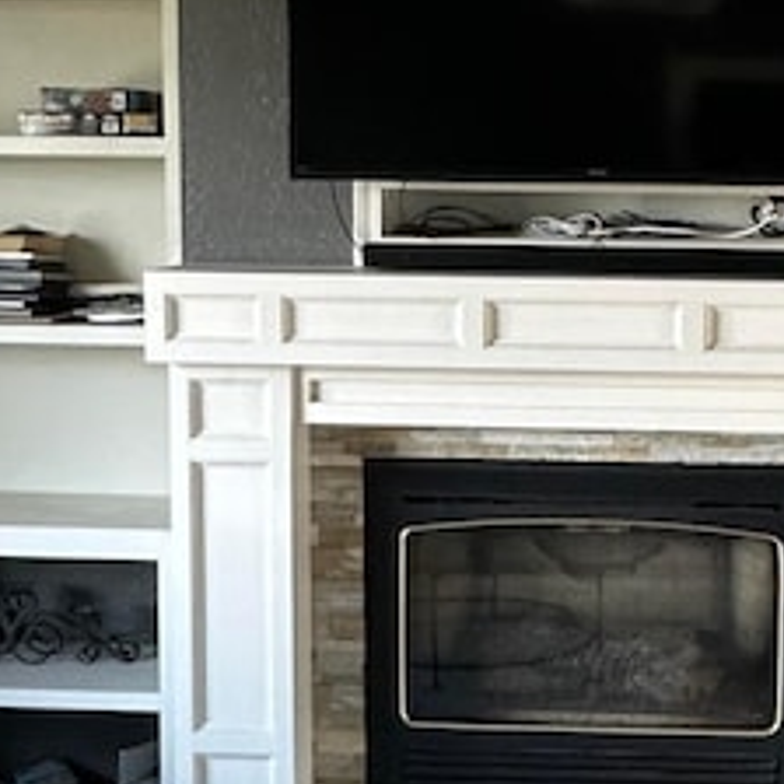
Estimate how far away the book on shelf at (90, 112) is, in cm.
414.1
